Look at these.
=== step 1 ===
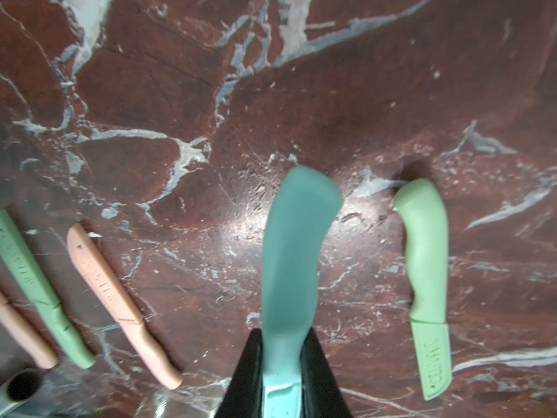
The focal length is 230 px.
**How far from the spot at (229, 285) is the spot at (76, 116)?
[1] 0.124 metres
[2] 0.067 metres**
1

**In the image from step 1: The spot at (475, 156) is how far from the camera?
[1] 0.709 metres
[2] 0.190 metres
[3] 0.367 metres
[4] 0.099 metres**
4

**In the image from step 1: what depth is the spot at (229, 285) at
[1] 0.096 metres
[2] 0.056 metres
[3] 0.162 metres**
3

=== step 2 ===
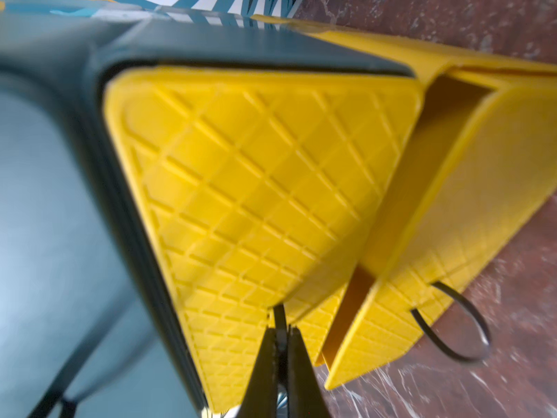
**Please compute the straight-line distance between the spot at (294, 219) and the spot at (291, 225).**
0.002 metres.

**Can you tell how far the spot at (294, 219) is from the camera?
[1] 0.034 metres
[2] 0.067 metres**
2

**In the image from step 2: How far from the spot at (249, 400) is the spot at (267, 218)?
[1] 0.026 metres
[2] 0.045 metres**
2

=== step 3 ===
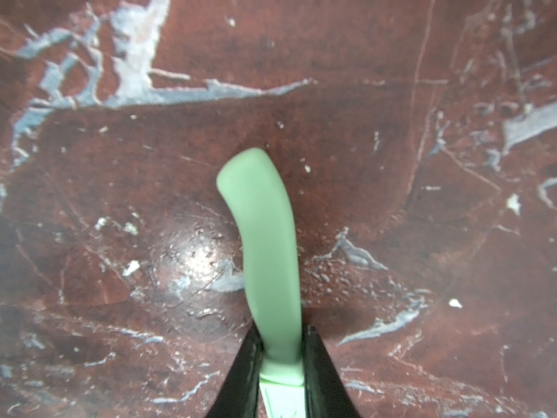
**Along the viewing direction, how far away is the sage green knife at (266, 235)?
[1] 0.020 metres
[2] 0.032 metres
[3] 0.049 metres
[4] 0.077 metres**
4

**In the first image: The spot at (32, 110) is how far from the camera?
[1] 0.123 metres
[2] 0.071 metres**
1

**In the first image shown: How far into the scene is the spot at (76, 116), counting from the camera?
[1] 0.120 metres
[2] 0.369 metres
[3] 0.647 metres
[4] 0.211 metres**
1

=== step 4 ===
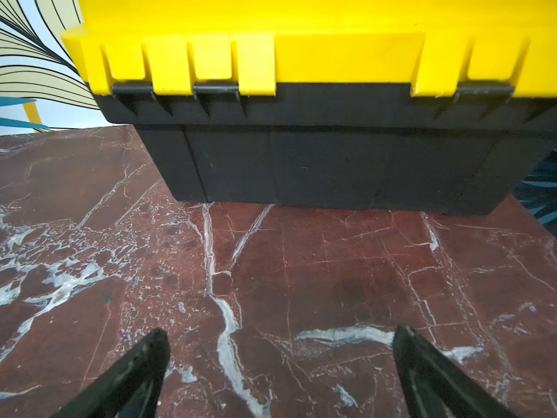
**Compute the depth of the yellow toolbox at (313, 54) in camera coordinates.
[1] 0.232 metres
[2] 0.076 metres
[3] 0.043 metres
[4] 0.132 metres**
4

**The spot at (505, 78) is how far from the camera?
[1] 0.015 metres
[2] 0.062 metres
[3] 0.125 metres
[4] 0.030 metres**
3

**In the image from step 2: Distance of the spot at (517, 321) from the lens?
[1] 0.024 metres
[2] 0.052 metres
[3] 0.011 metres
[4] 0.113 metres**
4

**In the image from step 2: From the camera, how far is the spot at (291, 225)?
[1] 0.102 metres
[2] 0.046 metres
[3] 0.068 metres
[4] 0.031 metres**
3

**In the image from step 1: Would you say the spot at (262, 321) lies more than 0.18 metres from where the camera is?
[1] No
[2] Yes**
1

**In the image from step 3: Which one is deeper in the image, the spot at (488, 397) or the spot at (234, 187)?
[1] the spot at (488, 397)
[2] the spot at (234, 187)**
1

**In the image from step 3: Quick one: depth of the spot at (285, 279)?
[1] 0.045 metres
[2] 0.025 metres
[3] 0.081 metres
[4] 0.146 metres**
3

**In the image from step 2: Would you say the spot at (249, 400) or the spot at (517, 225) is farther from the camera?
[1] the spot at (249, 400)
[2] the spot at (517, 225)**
2

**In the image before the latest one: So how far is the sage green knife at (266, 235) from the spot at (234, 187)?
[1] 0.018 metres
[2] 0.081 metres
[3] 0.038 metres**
1

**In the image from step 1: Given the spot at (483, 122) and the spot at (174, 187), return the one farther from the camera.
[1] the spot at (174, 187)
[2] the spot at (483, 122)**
1

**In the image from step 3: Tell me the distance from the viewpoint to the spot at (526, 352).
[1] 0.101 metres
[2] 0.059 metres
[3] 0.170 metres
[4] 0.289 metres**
1

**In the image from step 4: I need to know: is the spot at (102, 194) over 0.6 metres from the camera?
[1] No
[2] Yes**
1

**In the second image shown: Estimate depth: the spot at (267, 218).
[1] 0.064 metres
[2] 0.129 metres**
1

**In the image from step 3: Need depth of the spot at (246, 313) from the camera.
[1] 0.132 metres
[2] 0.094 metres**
2

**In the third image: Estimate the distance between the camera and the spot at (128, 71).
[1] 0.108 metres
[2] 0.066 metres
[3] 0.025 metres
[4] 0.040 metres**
2

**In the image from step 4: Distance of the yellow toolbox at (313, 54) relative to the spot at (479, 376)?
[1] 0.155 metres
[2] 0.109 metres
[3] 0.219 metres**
3

